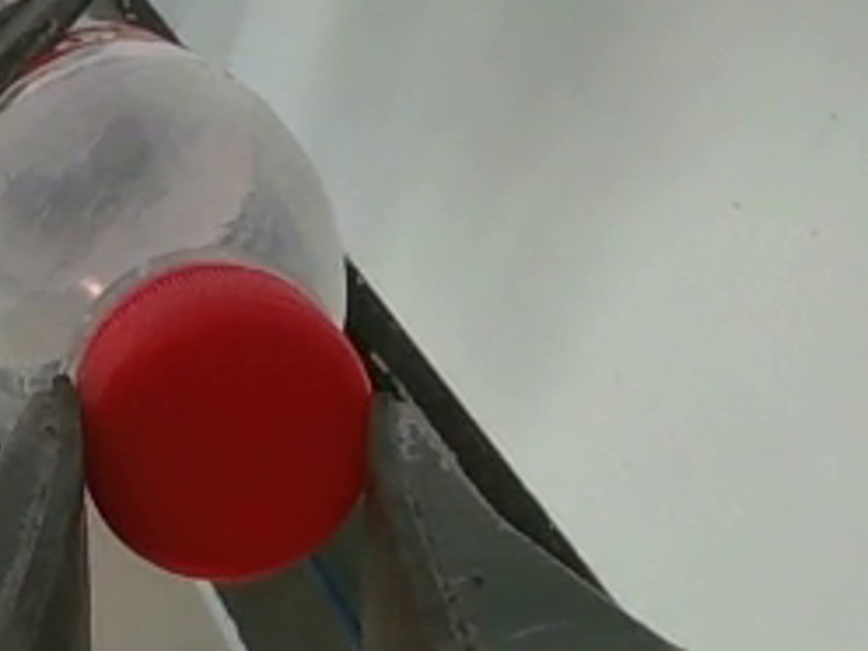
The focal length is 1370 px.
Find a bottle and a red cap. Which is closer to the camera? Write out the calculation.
Bottle: pixel (124, 232), depth ≈ 21.4 cm
Red cap: pixel (225, 393), depth ≈ 14.3 cm
Comparison: 14.3 < 21.4
Closer: red cap
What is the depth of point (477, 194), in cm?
41.7
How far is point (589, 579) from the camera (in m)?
0.38
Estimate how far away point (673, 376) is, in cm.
35.5
